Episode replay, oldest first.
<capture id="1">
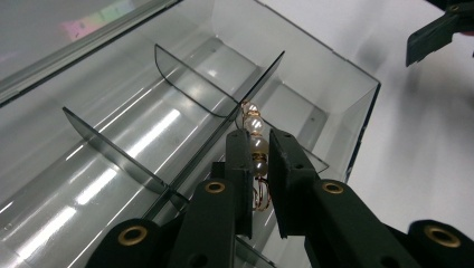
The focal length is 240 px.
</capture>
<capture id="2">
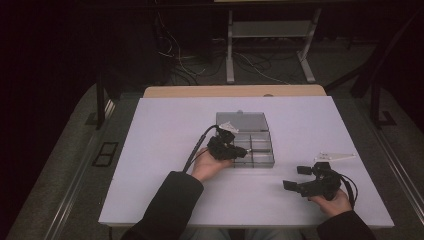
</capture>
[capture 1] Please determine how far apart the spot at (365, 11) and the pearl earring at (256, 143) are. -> 27 cm
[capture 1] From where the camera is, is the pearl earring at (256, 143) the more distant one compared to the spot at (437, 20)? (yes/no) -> no
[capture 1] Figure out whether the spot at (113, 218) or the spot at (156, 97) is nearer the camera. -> the spot at (113, 218)
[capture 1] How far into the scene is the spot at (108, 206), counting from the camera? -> 12 cm
